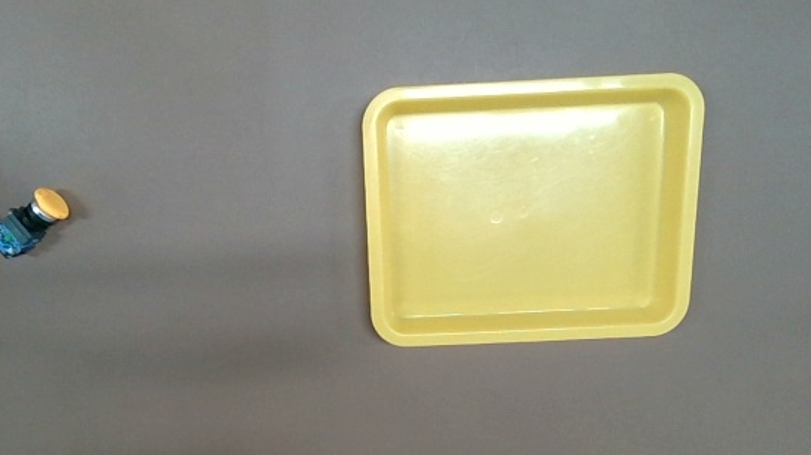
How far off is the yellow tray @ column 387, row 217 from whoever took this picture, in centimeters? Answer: 60.5 cm
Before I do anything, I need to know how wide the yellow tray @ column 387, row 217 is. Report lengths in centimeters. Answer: 33.1 cm
